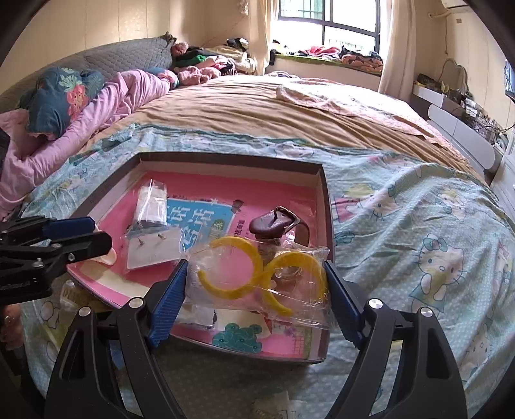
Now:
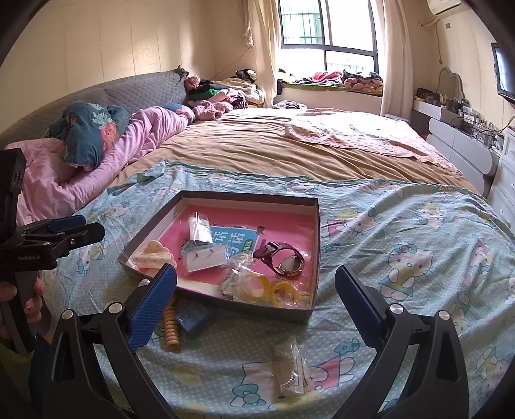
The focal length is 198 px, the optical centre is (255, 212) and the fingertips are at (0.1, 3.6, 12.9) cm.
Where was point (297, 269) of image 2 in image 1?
[295, 272]
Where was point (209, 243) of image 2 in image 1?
[160, 225]
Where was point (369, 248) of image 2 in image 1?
[395, 241]
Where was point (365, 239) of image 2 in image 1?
[389, 228]
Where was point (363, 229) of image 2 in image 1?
[384, 213]
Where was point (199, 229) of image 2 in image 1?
[150, 203]
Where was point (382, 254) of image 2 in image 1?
[410, 251]
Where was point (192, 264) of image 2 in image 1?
[134, 256]
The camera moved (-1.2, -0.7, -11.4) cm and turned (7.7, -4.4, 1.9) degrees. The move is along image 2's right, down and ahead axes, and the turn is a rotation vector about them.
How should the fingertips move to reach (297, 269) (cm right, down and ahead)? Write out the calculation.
Match in image 1: (295, 272)
Lens distortion: small
Corrected for the turn = (295, 272) rotated by (-7.7, 4.4, -1.9) degrees = (316, 302)
Shift in y = 302 - 269 = 33 px
Pixels from centre = 302 - 212 = 90 px
Depth = (focal length * move down - pixels from centre * move ahead) / shift = (198 * (-0.7) - 90 * (-11.4)) / 33 = (-138.6 - (-1026)) / 33 = 887.4 / 33 = 26.9 cm
Right of the camera: about 6.0 cm
Down from the camera: about 8.2 cm
From the fingertips = (right, down, depth) - fingertips = (6.0, 8.2, 26.9) - (0.1, 3.6, 12.9) = (5.9, 4.6, 14.0) cm
Between the fingers? no
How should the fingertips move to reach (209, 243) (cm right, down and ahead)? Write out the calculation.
Match in image 1: (160, 225)
Lens distortion: too large to triangulate
Depth by eye: about 32.0 cm
Right of the camera: about -7.7 cm
Down from the camera: about 5.2 cm
From the fingertips = (right, down, depth) - fingertips = (-7.7, 5.2, 32.0) - (0.1, 3.6, 12.9) = (-7.8, 1.6, 19.1) cm
Between the fingers? no
